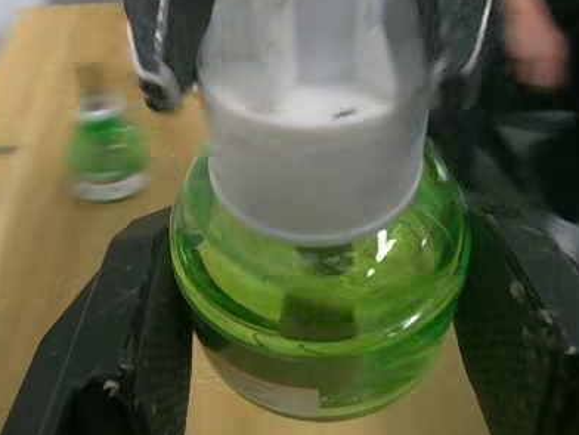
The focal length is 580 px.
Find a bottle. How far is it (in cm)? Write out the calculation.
Position in the image: (107, 147)
Edge pixels: (74, 134), (139, 130)
Size in pixels = √((139 - 74)² + (134 - 130)²) = 65 px
True size ≈ 3.6 cm
Distance from the camera = focal length × true size / size in pixels = 580 × 3.6 / 65 = 32.1 cm
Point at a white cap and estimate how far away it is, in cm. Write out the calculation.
Position in the image: (316, 95)
Edge pixels: (207, 35), (420, 35)
Size in pixels = 420 - 207 = 213 px
True size ≈ 2.3 cm
Distance from the camera = focal length × true size / size in pixels = 580 × 2.3 / 213 = 6.3 cm
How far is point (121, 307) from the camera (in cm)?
6.8
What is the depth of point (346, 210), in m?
0.064
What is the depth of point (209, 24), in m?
0.065
